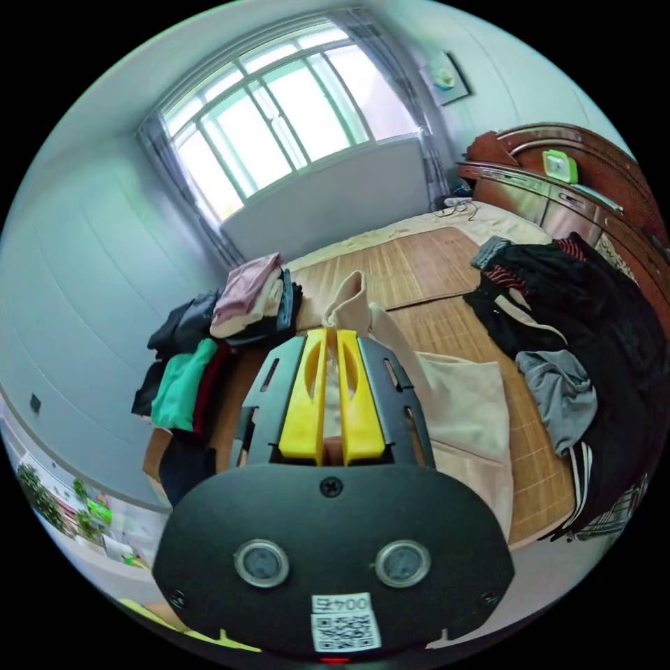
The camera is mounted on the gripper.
Q: What's the distance from my viewpoint to the surface at (353, 195)? Answer in feet. A rough figure will do. Format: JSON
A: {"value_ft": 5}
Q: How far apart, point to point, are the surface at (390, 176) and the surface at (209, 439)? Answer in feet. A rough figure will do. Format: JSON
A: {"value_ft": 8}
Q: quick q: the surface at (211, 189) under 2 ft from the cam? Format: JSON
A: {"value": false}
Q: The surface at (390, 176) and the surface at (495, 273): which one is nearer to the camera? Format: JSON
A: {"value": "surface at (495, 273)"}
Q: The surface at (339, 204) — depth? Answer in feet. A rough figure will do. Format: JSON
A: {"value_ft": 5}
Q: What's the distance to the surface at (209, 439) from the camera position? Answer in feet. A rough figure will do. Format: JSON
A: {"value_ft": 2}
Q: Can you estimate how far the surface at (211, 189) is from the surface at (339, 204)? Answer in feet. A rough figure will do. Format: JSON
A: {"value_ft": 5}
Q: More than 0.1 ft between the camera and the surface at (371, 410)? Format: JSON
A: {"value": true}
